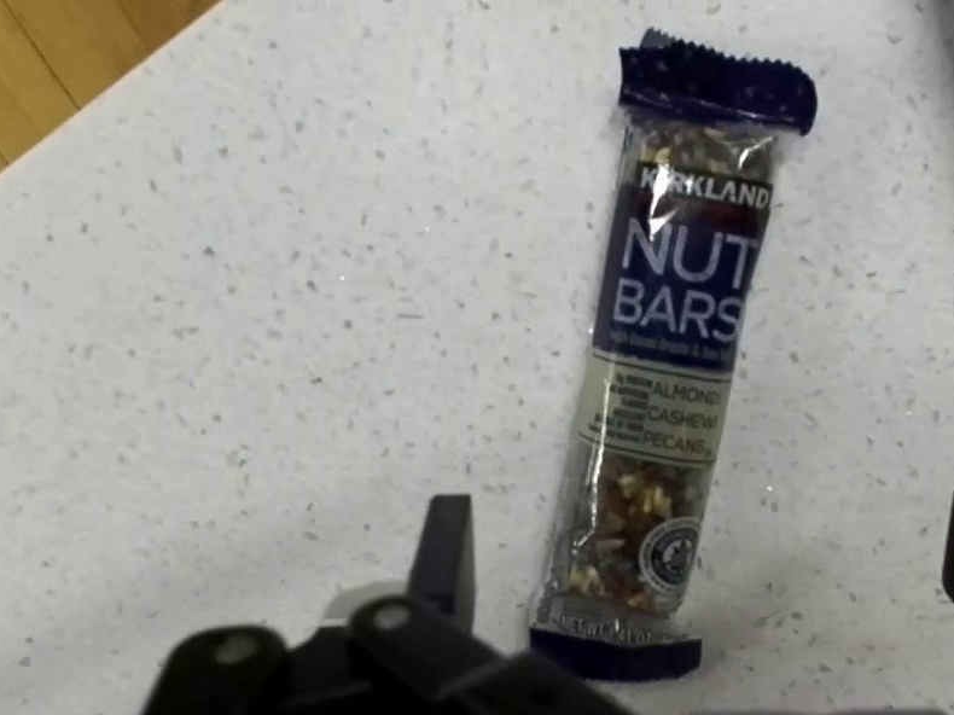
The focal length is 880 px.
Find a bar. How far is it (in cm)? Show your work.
Pixel: (663, 361)
Edges: (621, 680), (722, 54)
Apparent span = √((722 − 621)² + (680 − 54)²) = 634 px
True span ≈ 15.8 cm
Distance from the camera = focal length × true span ÷ apparent span = 880 × 15.8 ÷ 634 = 21.9 cm
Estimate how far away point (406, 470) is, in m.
0.24
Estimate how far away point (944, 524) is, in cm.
23.0
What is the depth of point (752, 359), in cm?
22.6
